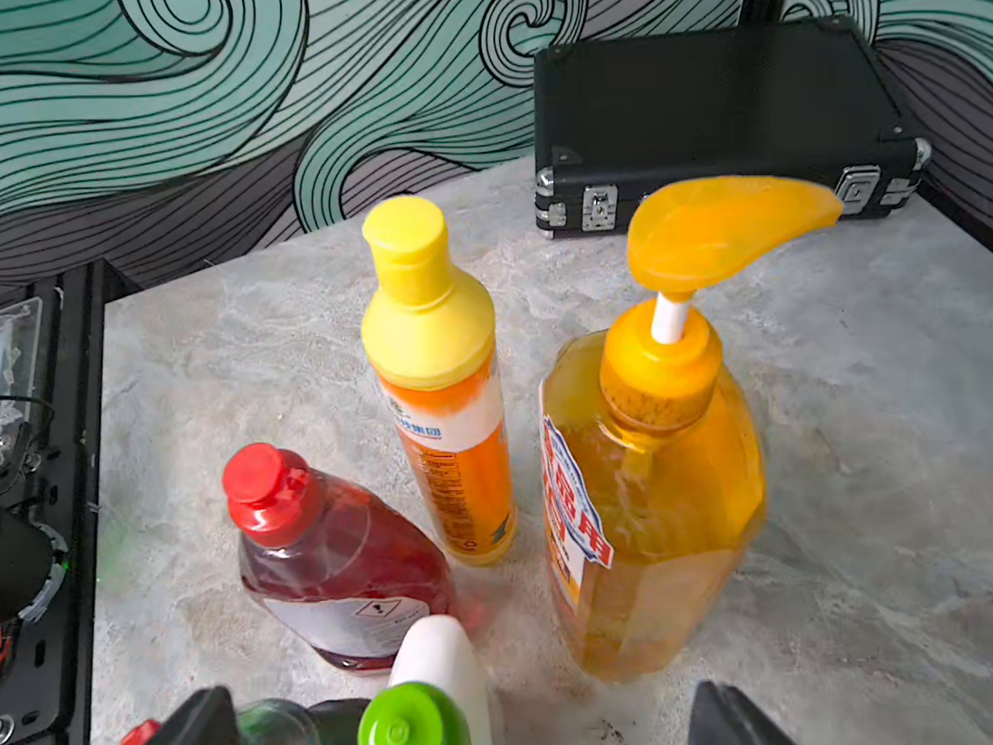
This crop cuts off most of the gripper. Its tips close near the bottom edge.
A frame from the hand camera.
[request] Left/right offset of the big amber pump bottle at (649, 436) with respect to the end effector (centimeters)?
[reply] Close to 6.0 centimetres right.
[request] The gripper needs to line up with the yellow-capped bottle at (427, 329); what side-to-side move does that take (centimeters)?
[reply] Something like 1.0 centimetres left.
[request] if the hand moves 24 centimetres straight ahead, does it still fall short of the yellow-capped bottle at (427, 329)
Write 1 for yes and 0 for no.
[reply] 0
